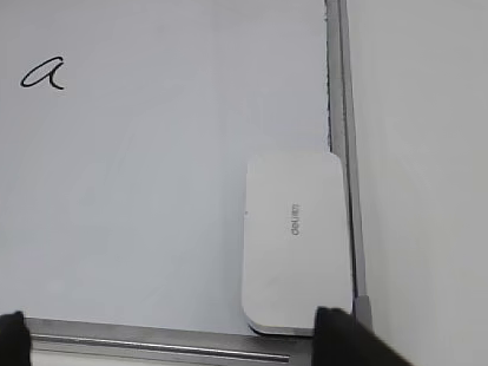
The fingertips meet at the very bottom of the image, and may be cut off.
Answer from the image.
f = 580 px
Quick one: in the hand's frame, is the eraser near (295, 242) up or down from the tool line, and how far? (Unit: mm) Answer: 79 millimetres down.
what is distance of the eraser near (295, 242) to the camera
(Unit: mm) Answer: Approximately 347 millimetres.
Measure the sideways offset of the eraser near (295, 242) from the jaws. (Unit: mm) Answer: 80 millimetres to the right.
